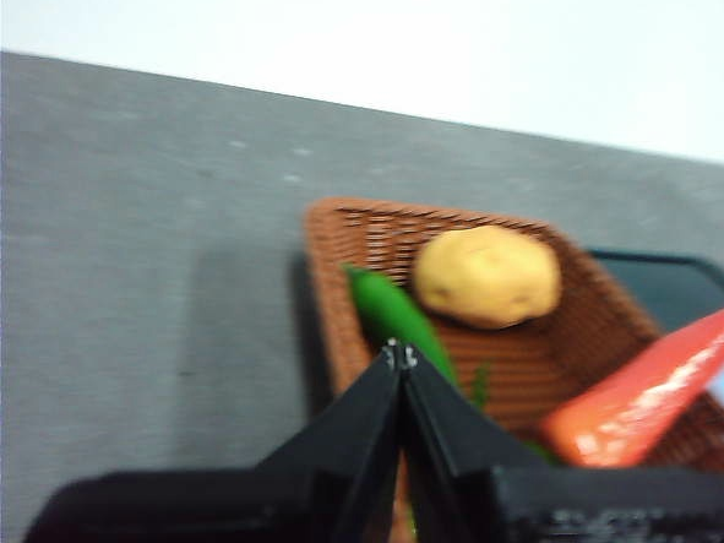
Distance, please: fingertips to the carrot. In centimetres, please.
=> 17.4
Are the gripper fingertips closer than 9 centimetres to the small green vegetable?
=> no
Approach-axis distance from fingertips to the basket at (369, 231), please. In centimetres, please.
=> 23.9
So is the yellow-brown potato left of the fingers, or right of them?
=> right
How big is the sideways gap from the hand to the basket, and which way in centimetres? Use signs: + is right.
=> -2.1
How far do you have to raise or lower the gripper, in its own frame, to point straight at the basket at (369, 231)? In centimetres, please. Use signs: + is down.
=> 4.7
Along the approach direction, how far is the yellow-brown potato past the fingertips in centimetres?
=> 19.1
